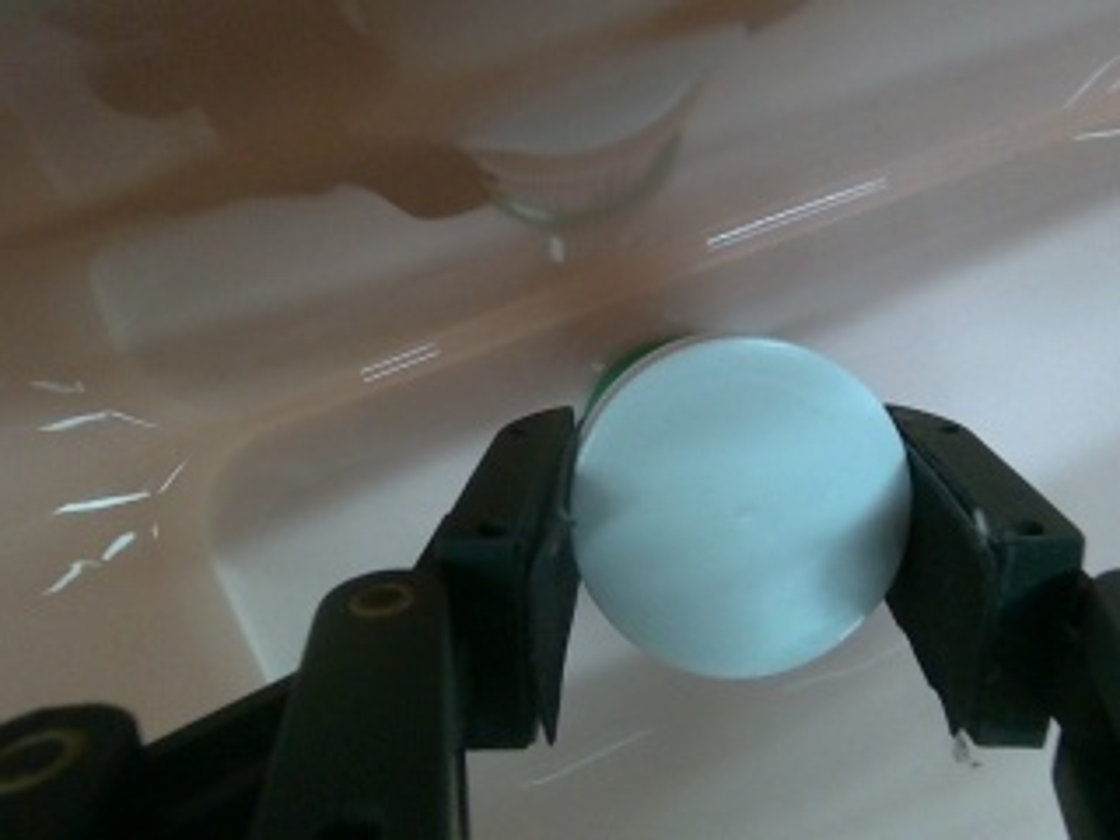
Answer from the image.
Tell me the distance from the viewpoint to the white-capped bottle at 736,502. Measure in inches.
Roughly 3.5 in.
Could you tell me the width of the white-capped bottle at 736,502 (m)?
Roughly 0.040 m.
